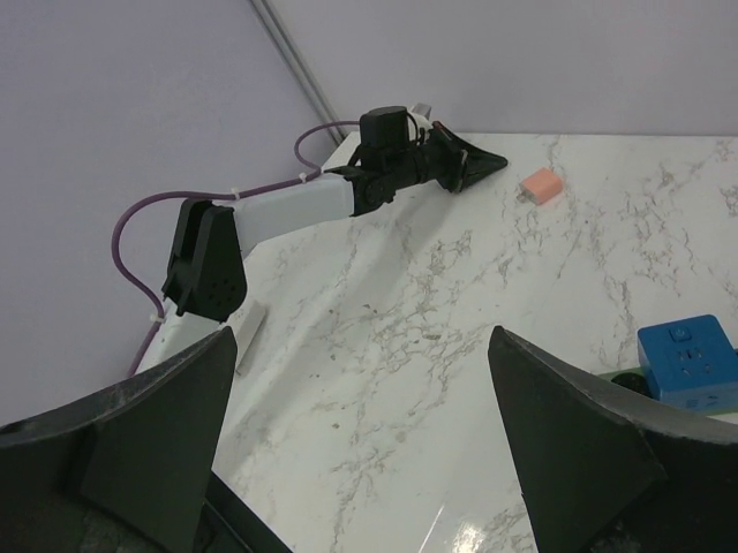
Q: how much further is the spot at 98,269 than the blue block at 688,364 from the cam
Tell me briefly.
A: About 414 millimetres.
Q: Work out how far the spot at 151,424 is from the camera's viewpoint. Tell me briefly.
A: About 92 millimetres from the camera.
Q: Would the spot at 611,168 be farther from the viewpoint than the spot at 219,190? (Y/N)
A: N
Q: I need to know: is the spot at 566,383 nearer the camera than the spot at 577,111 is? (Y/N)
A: Y
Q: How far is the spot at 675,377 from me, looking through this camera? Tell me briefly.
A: The spot at 675,377 sits about 355 millimetres away.
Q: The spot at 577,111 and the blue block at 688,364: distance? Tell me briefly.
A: Around 457 millimetres, point to point.
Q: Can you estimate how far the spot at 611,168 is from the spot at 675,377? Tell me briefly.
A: Best guess: 373 millimetres.
